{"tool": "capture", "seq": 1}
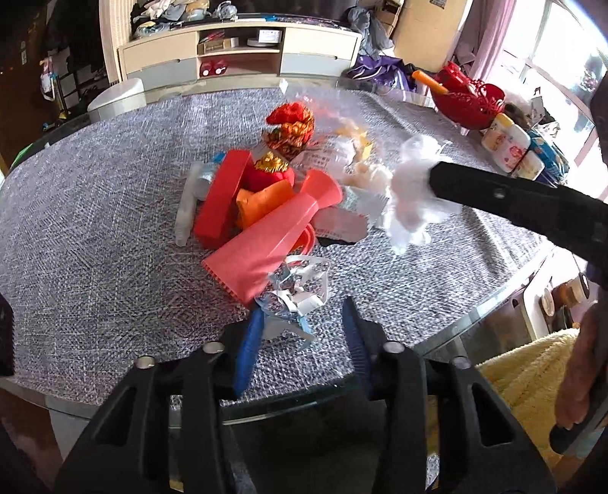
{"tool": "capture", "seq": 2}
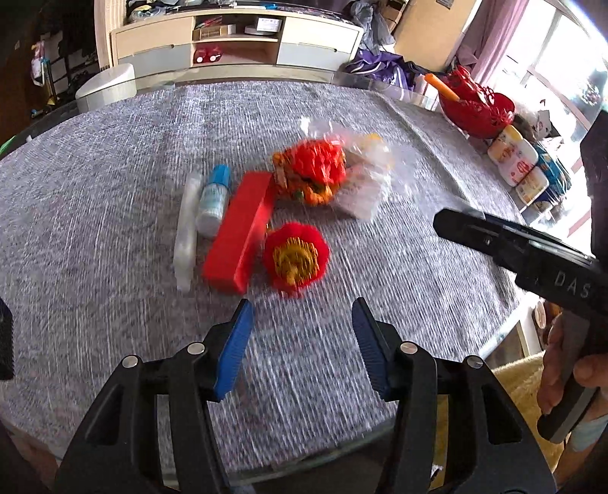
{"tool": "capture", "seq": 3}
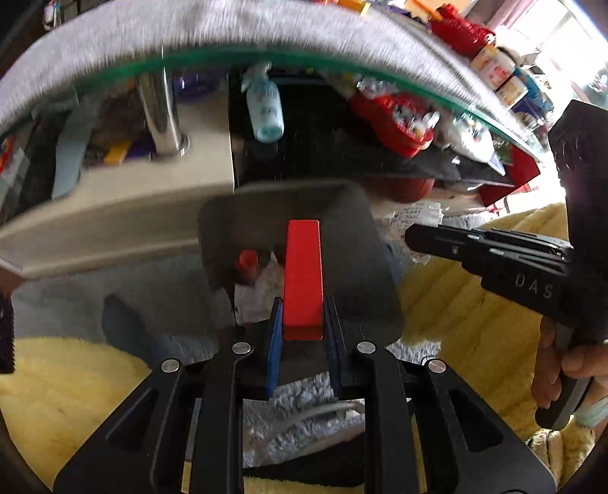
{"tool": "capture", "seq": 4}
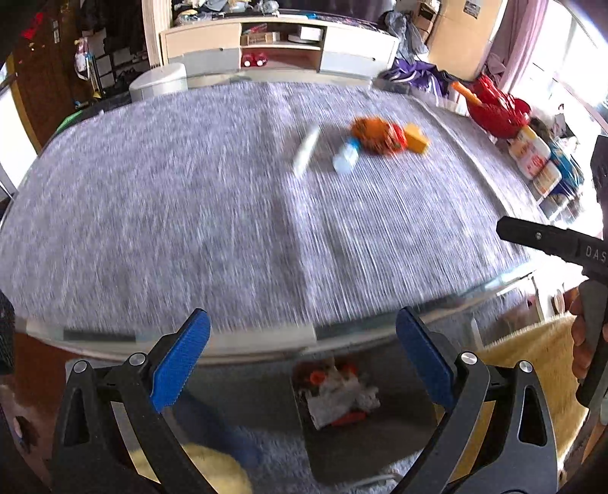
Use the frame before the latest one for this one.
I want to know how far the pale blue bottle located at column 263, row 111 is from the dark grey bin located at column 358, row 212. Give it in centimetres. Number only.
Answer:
16.9
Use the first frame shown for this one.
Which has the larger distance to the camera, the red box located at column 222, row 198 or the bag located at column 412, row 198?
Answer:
red box
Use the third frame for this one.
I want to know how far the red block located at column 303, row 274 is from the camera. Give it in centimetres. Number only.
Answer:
12.5
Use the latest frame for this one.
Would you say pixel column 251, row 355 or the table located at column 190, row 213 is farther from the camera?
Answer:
table located at column 190, row 213
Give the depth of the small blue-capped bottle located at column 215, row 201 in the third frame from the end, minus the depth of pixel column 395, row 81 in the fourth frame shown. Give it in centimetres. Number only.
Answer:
-105.1
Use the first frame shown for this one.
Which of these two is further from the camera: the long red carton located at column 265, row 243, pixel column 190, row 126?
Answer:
pixel column 190, row 126
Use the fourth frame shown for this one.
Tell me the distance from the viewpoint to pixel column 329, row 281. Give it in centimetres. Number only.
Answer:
16.3
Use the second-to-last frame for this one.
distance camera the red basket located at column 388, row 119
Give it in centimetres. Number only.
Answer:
31.3
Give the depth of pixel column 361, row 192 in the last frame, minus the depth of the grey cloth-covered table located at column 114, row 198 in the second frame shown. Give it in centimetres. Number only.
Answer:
7.9
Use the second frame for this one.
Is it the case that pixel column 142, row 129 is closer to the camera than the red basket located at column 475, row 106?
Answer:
yes
